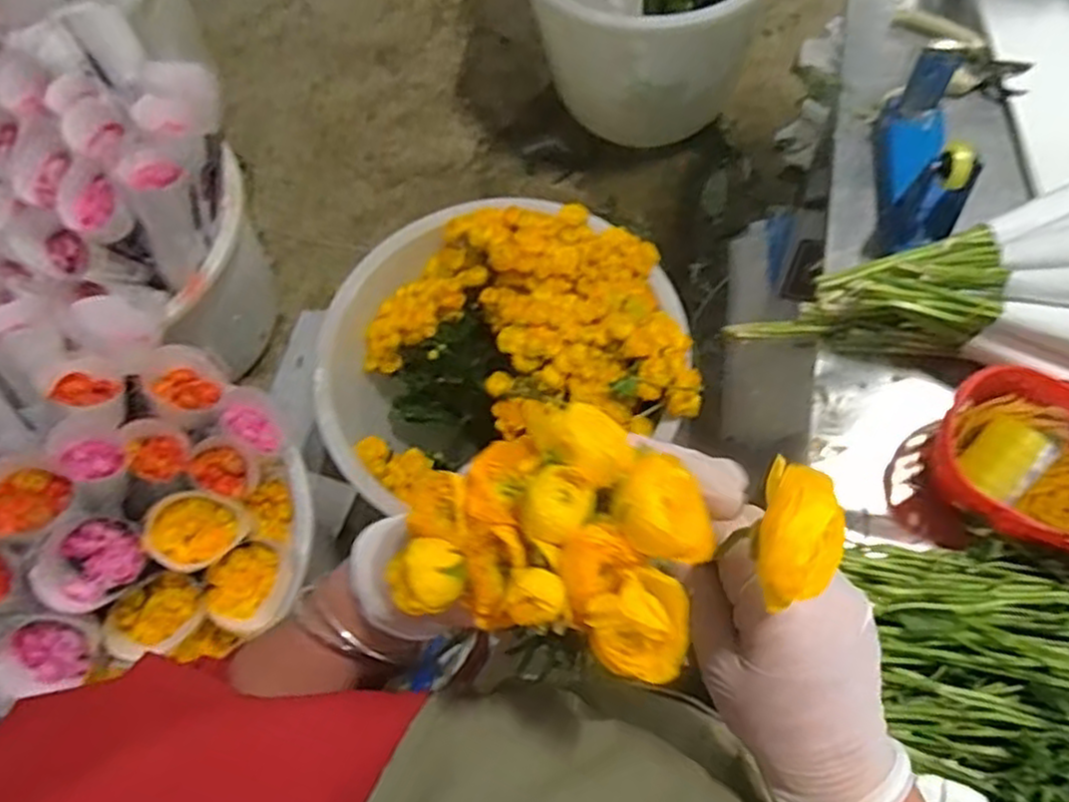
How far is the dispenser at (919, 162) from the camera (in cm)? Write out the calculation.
Opposite edges: (927, 44), (926, 245)
Actual size ≈ 20.8 cm
Apparent size = √((927 - 926)² + (245 - 44)²) = 201 px
Focal length ≈ 740 px
Distance from the camera = focal length · actual size / apparent size = 740 · 20.8 / 201 = 76.6 cm
